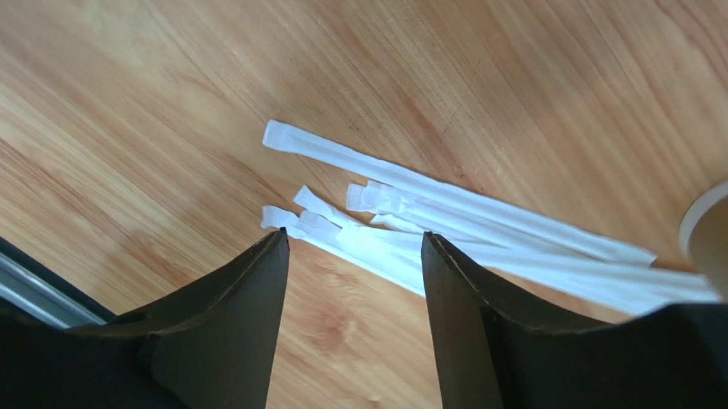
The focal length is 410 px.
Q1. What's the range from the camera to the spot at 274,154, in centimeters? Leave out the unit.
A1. 22.6

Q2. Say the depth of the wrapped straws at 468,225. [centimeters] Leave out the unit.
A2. 24.1

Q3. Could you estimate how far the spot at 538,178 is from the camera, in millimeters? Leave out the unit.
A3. 228

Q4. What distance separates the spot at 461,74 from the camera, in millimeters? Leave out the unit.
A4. 202

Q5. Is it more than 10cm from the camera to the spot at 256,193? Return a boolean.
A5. True

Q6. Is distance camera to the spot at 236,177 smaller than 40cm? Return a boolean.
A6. True

